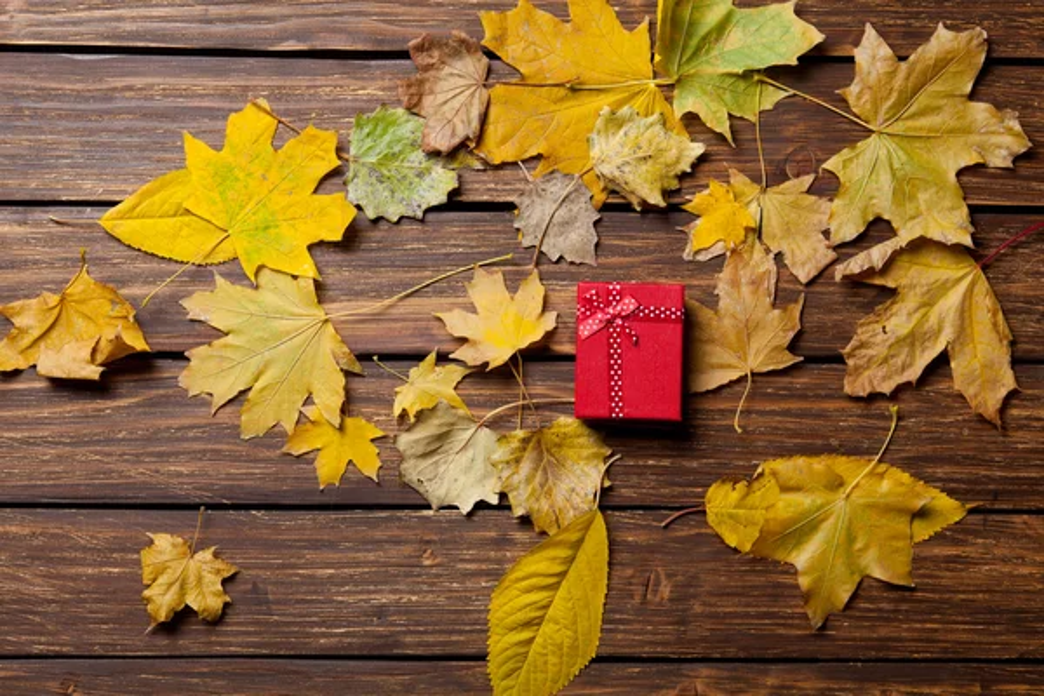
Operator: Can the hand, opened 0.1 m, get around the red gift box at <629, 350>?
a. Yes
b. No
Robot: a
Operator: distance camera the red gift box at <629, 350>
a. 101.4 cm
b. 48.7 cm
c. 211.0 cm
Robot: a
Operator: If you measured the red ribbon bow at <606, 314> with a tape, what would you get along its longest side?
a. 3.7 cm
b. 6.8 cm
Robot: a
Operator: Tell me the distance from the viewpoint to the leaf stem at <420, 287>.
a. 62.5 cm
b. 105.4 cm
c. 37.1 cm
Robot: b
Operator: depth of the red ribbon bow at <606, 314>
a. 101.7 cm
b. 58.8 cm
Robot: a
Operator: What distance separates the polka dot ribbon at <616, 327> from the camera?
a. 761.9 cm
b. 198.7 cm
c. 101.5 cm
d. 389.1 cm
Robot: c
